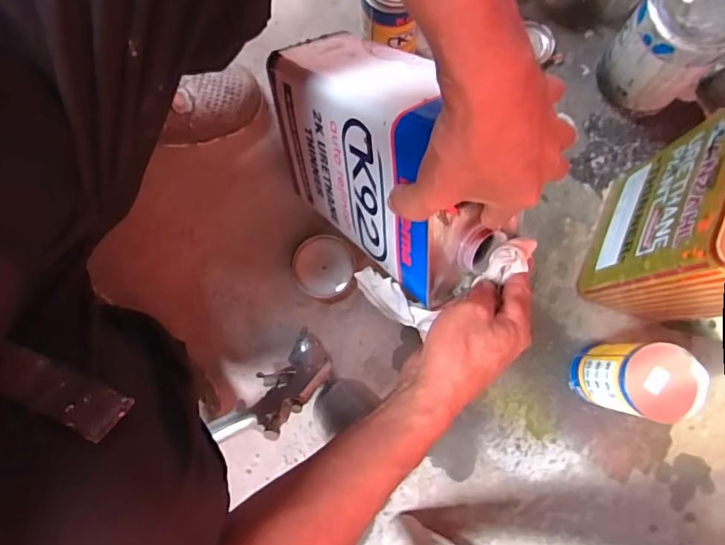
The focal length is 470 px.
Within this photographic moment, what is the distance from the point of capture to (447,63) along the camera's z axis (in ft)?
0.737

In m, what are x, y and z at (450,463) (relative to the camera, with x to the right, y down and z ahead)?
(0.106, 0.229, 0.565)

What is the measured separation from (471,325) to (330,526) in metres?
0.164

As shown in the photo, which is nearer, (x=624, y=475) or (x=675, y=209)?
(x=675, y=209)

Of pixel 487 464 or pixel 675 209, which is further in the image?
pixel 487 464

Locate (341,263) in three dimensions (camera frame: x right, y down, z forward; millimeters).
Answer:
(-26, -12, 589)

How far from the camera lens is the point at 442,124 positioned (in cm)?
25.7

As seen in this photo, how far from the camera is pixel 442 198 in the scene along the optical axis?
0.290m

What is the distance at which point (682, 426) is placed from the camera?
1.862 feet

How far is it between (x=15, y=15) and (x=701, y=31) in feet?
2.039

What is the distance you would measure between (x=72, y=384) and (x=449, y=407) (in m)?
0.227

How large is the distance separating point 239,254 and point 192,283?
0.232 ft

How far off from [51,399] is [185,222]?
16.46 inches

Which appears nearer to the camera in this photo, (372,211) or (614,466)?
(372,211)

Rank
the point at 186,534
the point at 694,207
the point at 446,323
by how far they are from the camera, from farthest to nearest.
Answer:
the point at 694,207 → the point at 446,323 → the point at 186,534

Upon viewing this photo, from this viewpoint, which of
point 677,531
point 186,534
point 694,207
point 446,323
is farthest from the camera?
point 677,531

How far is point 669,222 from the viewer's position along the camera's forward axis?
427 mm

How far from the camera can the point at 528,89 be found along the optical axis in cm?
24.3

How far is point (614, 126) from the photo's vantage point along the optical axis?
61.8 centimetres

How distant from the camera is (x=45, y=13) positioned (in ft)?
1.088

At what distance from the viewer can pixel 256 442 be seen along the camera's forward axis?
1.874 feet

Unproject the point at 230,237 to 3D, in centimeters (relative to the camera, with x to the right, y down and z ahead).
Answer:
(-17.2, -4.5, 61.0)

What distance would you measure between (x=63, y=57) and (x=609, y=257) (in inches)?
21.26
